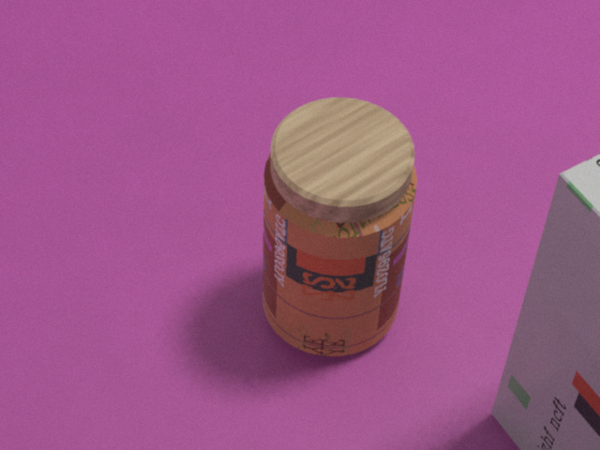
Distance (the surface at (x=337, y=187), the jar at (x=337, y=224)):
1.8cm
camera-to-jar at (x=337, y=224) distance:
58.0cm
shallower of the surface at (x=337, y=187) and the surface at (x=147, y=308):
the surface at (x=337, y=187)
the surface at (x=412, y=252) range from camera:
70.5cm
